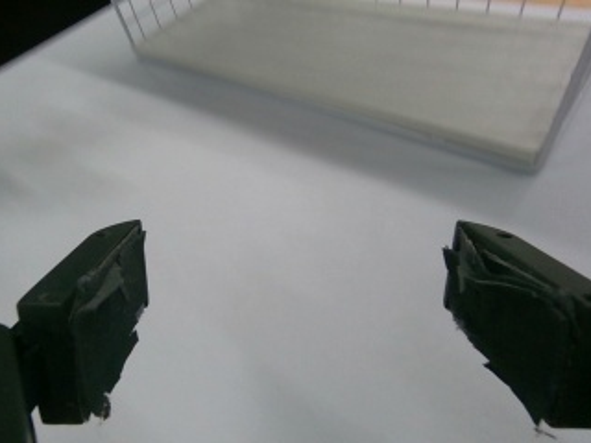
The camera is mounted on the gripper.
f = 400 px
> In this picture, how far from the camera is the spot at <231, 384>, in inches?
7.7
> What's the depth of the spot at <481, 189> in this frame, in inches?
9.8
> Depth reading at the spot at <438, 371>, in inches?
7.4
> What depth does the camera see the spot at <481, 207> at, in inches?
9.4
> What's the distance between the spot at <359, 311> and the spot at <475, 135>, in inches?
5.4
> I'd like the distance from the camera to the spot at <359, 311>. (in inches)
8.3
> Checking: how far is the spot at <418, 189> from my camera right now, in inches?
10.1
